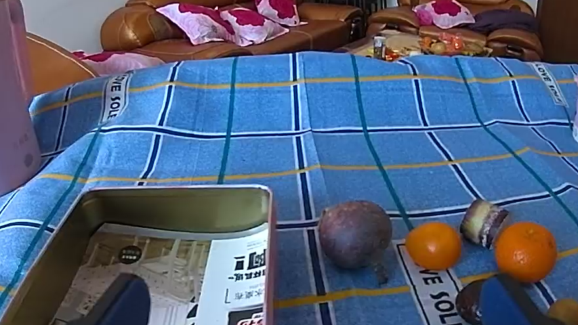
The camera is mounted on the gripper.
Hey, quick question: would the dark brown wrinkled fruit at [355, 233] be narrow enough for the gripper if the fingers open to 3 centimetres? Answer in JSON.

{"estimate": false}

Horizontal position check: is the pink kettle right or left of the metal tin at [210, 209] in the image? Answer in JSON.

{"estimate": "left"}

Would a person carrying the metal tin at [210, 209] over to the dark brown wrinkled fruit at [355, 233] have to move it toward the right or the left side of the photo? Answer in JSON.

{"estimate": "right"}

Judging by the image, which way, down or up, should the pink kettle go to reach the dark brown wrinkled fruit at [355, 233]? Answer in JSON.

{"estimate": "down"}

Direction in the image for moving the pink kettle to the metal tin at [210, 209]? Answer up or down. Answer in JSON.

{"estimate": "down"}

